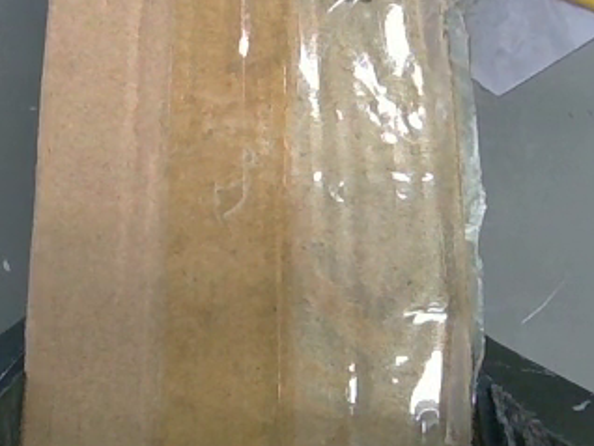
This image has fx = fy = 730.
[INFO] depth diff point (30,56) - point (391,34): 178 mm
[INFO] depth diff point (553,250) - point (197,329): 222 mm
[INFO] viewer distance to point (169,252): 98 mm
[INFO] measured distance point (111,295) to point (325,310): 29 mm
[INFO] point (111,295) depth from viewpoint: 96 mm
